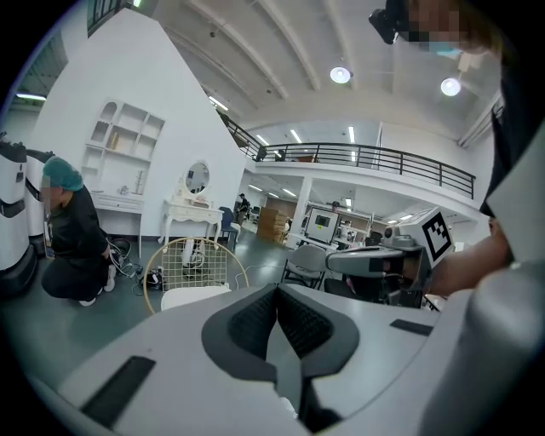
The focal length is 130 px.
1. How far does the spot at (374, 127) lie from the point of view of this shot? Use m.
3.53 meters
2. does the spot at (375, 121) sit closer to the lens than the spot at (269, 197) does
yes
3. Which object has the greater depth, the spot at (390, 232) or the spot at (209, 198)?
the spot at (209, 198)
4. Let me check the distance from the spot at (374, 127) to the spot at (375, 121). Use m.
0.34 meters
